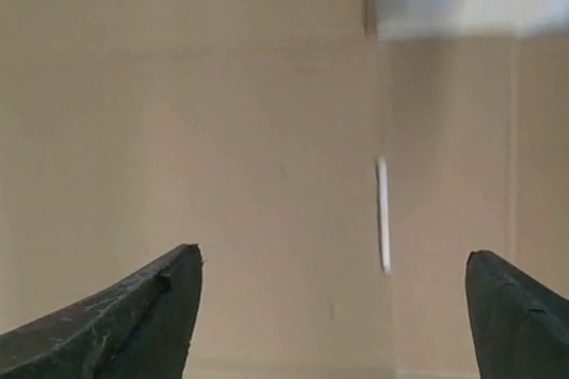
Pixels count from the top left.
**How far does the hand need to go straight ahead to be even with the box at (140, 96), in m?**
0.161 metres

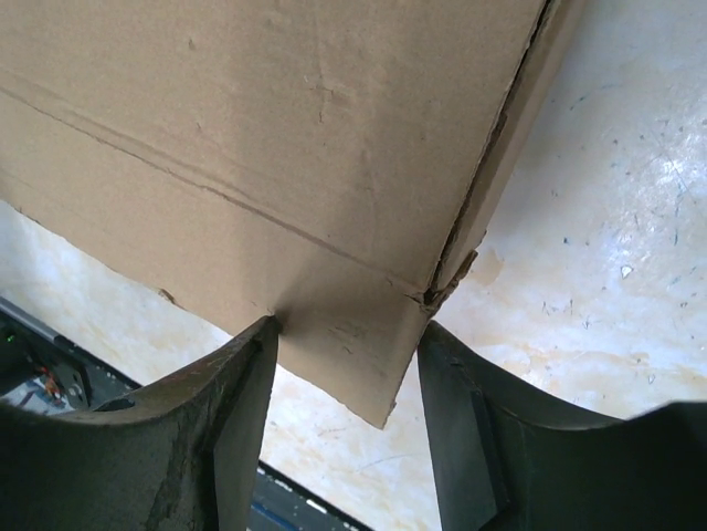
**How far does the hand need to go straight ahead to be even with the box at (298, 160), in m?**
0.016 metres

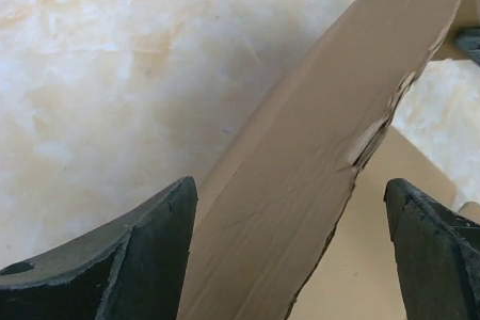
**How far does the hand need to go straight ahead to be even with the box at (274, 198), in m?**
0.006 metres

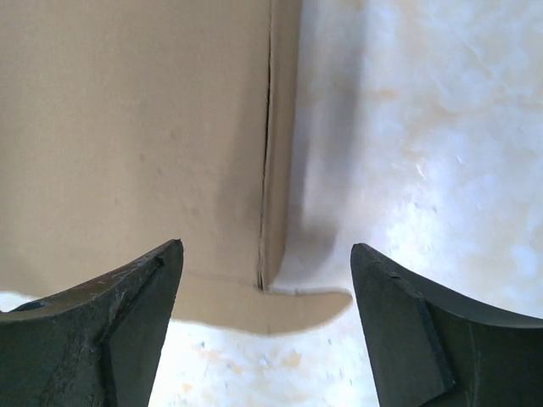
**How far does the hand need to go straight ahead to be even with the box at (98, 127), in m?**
0.067 metres

